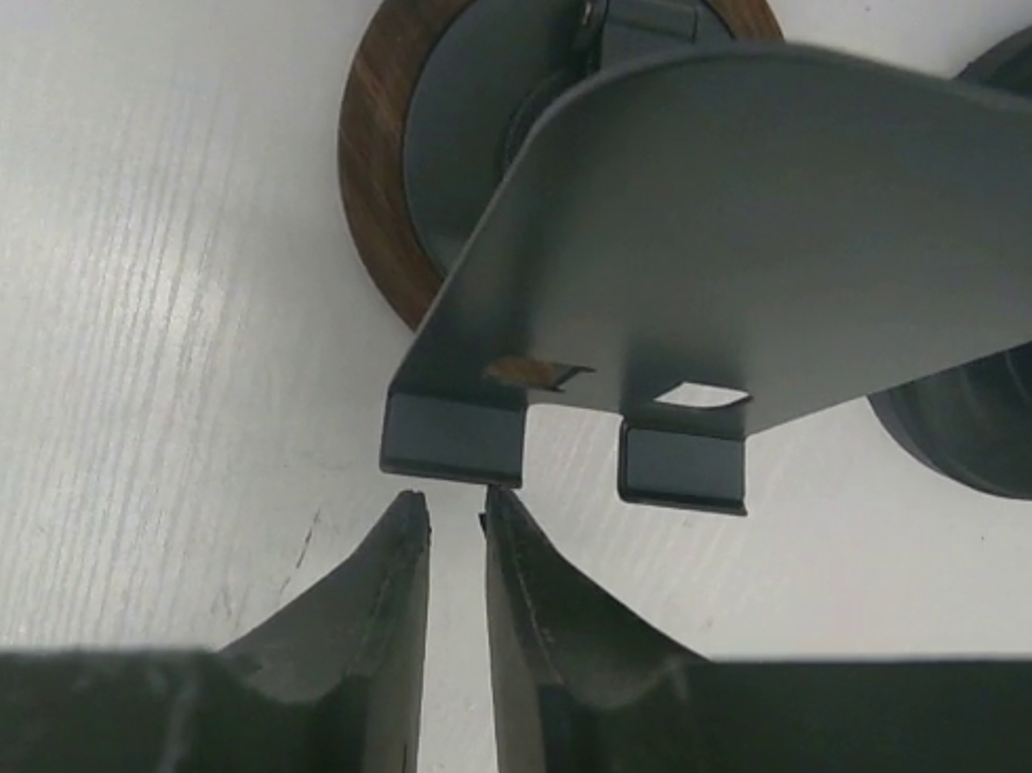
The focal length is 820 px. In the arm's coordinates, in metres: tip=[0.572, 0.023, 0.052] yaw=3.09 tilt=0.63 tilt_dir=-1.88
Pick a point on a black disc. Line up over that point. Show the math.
Black disc: at (1028, 422)
Spot straight below the gripper: (429, 452)
Offset right in the picture ≈ 0.137 m
Offset up in the picture ≈ 0.004 m
Picture right, in the arm's axes = (cos(yaw), sin(yaw)) = (cos(3.09), sin(3.09)) = (-0.999, 0.052)
Picture up, in the arm's axes = (-sin(yaw), cos(yaw)) = (-0.052, -0.999)
Move = offset right × picture right + offset up × picture up = 0.137 × (-0.999, 0.052) + 0.004 × (-0.052, -0.999) = (-0.137, 0.003) m
Target = tip + move = (0.572, 0.023) + (-0.137, 0.003) = (0.435, 0.026) m
Distance to move = √((-0.137)² + 0.003²) = 0.137 m
Lined up already (within 0.02 m)? 0.137 ≥ 0.02, so no
